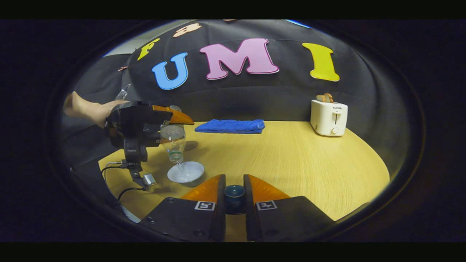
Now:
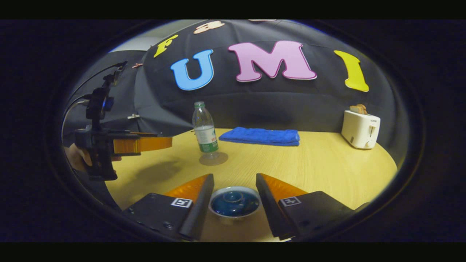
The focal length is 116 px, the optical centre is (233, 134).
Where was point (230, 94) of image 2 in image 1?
[202, 91]
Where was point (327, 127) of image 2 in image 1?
[295, 116]
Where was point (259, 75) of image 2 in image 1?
[225, 72]
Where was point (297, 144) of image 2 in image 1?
[259, 131]
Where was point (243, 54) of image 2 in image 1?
[211, 55]
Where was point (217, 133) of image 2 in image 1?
[194, 126]
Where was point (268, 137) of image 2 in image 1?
[235, 126]
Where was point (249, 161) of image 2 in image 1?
[214, 147]
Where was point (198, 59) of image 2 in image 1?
[175, 62]
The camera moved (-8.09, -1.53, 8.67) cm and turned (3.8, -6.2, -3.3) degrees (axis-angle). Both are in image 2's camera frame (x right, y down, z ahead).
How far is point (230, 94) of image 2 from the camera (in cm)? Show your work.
Match in image 1: (202, 91)
Lens distortion: too large to triangulate
Depth ≈ 58.7 cm
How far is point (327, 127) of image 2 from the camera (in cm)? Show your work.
Match in image 1: (295, 116)
Lens distortion: too large to triangulate
Depth ≈ 47.4 cm
